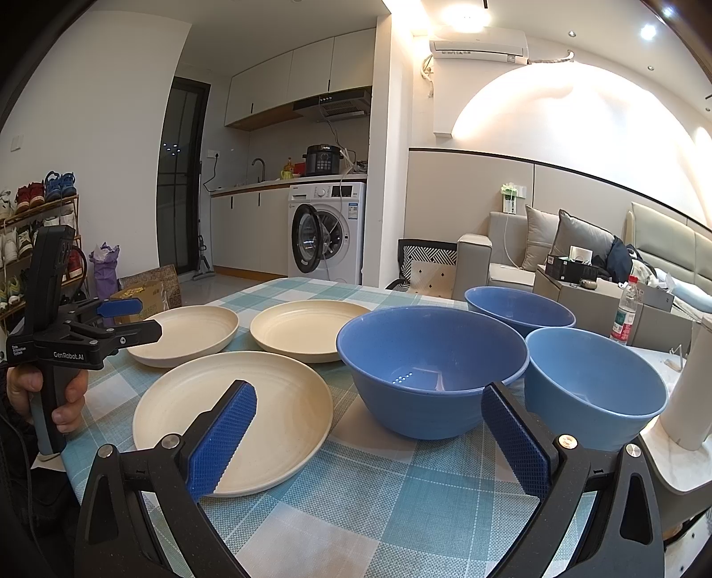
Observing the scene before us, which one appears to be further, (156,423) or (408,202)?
(408,202)

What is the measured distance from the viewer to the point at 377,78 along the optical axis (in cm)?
140.6

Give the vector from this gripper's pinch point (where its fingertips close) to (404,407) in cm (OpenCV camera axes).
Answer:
(2.3, 2.9, 4.1)

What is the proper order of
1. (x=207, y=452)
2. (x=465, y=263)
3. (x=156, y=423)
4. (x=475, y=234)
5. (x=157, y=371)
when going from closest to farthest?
(x=207, y=452), (x=156, y=423), (x=157, y=371), (x=465, y=263), (x=475, y=234)

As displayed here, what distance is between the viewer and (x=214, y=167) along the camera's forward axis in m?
2.30

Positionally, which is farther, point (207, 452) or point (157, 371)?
point (157, 371)

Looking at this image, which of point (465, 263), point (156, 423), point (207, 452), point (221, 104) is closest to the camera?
point (207, 452)

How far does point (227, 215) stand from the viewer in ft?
7.71

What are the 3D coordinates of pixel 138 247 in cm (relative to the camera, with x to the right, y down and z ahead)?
(-156.4, -40.9, 132.6)

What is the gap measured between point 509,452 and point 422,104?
255.1 centimetres

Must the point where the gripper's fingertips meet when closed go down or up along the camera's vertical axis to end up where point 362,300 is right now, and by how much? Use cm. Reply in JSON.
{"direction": "up", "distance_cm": 5.2}

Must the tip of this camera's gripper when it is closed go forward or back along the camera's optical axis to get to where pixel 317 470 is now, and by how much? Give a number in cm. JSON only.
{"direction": "forward", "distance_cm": 5.9}

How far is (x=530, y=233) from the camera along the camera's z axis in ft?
5.25

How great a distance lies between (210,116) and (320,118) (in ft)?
4.07

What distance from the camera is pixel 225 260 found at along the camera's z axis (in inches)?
100.12

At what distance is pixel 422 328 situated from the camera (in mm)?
303

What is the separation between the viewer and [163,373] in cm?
27.6

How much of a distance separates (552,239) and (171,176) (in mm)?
3271

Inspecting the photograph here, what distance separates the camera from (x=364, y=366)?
26.0 cm

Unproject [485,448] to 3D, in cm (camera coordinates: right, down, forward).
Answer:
(10.6, 12.9, 20.9)

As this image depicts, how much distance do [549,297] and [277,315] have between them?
0.88 meters

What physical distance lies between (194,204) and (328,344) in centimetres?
274.1

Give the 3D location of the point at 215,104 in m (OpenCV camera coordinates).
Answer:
(-1.658, -2.202, 1.976)

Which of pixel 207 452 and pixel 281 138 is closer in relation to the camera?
pixel 207 452

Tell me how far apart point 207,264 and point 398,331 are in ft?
9.48

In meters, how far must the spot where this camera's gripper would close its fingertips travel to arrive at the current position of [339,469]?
0.12

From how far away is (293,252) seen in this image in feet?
6.39
